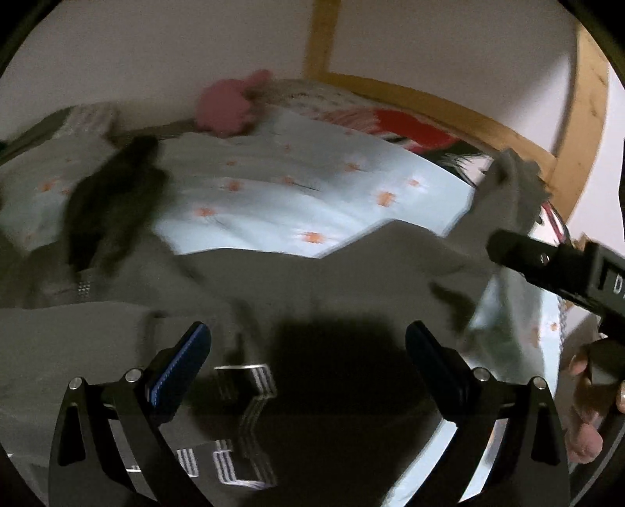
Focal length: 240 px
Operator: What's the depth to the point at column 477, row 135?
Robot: ~45.6 cm
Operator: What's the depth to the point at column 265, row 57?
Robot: ~76.7 cm
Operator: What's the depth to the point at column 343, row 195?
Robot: ~37.1 cm
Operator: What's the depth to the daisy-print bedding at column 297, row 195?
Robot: ~37.0 cm
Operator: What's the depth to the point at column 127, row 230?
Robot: ~23.0 cm
